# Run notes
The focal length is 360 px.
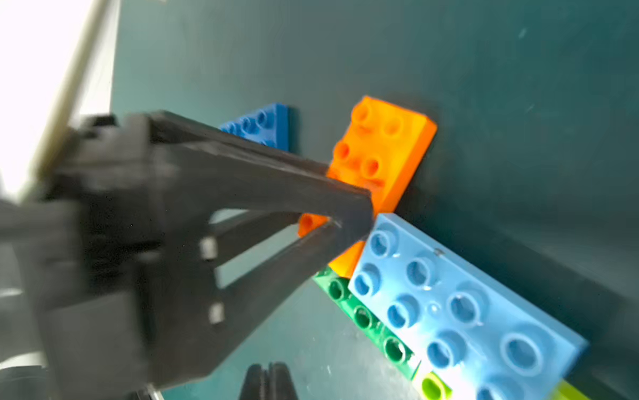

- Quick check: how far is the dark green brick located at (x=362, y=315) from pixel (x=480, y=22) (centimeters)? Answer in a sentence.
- The direct distance between the dark green brick located at (x=362, y=315) and pixel (x=480, y=22) works out to 11.2 centimetres.
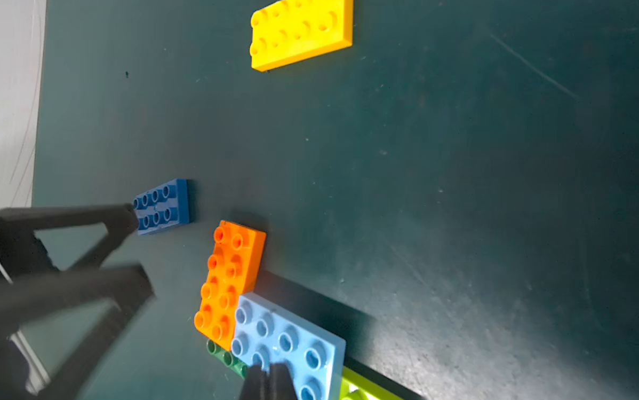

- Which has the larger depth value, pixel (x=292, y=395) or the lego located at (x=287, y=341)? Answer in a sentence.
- Checking pixel (x=292, y=395) against the lego located at (x=287, y=341), the farther from the camera turns out to be the lego located at (x=287, y=341).
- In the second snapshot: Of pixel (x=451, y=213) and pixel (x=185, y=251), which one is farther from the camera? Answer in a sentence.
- Seen from the camera, of pixel (x=185, y=251) and pixel (x=451, y=213) the further one is pixel (x=185, y=251).
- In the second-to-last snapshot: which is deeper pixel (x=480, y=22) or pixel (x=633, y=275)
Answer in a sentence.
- Of pixel (x=480, y=22) and pixel (x=633, y=275), the camera is farther from pixel (x=480, y=22).
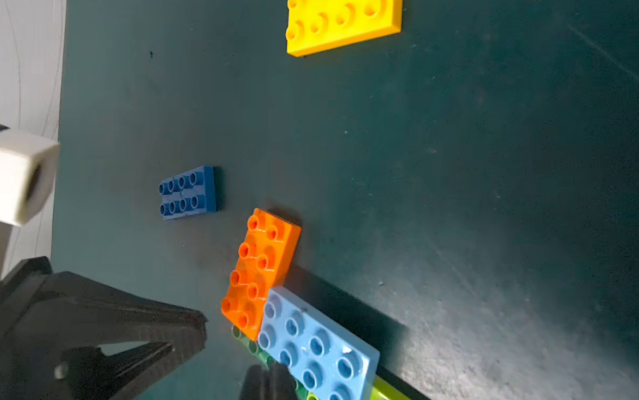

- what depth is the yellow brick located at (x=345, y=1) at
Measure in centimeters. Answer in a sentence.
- Looking through the camera, the yellow brick located at (x=345, y=1) is about 18.4 centimetres away.
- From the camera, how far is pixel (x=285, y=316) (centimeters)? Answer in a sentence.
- The range from the camera to pixel (x=285, y=316) is 18.9 centimetres.
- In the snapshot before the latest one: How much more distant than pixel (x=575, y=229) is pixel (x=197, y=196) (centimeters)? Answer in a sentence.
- The offset in depth of pixel (x=197, y=196) relative to pixel (x=575, y=229) is 11.1 centimetres.
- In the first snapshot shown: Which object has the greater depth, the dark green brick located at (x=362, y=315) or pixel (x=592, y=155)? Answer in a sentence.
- Of the dark green brick located at (x=362, y=315) and pixel (x=592, y=155), the more distant from the viewpoint is the dark green brick located at (x=362, y=315).
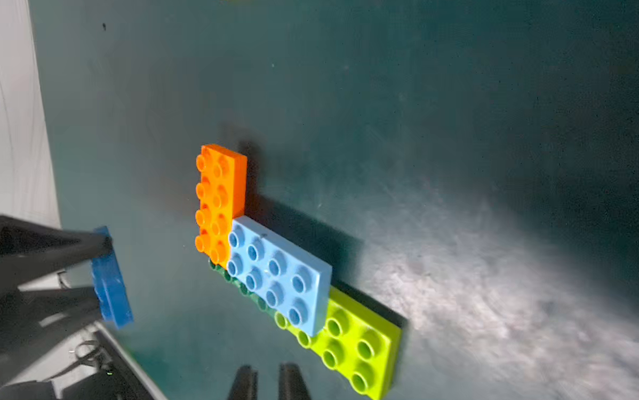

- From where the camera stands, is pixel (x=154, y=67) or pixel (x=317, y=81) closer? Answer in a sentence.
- Weighing pixel (x=154, y=67) against pixel (x=317, y=81) for camera distance, the nearer is pixel (x=317, y=81).
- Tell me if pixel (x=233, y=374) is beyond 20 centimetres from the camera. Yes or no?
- Yes.
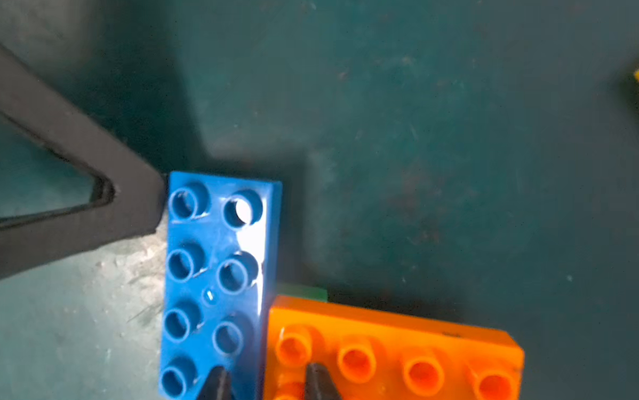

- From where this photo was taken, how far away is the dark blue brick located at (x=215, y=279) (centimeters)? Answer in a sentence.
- Looking through the camera, the dark blue brick located at (x=215, y=279) is about 9.3 centimetres away.
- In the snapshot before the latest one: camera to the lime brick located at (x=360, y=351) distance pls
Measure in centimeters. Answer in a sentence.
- The lime brick located at (x=360, y=351) has a depth from the camera of 16.4 centimetres.
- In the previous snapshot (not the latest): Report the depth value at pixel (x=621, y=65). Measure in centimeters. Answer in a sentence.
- The range from the camera to pixel (x=621, y=65) is 11.3 centimetres.
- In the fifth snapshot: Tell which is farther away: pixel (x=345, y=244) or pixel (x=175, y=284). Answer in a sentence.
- Of pixel (x=345, y=244) and pixel (x=175, y=284), the more distant from the viewpoint is pixel (x=345, y=244).
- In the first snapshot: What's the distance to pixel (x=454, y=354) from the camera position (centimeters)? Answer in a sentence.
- From the lens, pixel (x=454, y=354) is about 11.8 centimetres away.
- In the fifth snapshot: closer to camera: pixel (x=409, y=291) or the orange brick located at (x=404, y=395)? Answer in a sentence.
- Of pixel (x=409, y=291) and the orange brick located at (x=404, y=395), the shallower in depth is the orange brick located at (x=404, y=395).
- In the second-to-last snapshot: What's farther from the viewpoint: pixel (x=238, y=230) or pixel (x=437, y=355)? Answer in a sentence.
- Of pixel (x=238, y=230) and pixel (x=437, y=355), the more distant from the viewpoint is pixel (x=238, y=230).
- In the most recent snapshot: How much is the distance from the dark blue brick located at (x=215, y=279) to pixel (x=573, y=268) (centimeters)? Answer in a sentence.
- From the dark blue brick located at (x=215, y=279) to pixel (x=573, y=268) it is 10.8 centimetres.
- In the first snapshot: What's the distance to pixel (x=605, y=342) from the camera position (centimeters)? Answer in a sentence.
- The estimated depth of pixel (x=605, y=342) from the camera is 11.5 centimetres.
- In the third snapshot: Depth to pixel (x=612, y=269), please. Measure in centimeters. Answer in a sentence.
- Relative to the camera, pixel (x=612, y=269) sits at a depth of 13.6 centimetres.
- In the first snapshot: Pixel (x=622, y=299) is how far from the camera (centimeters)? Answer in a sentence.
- Pixel (x=622, y=299) appears at a camera distance of 11.4 centimetres.
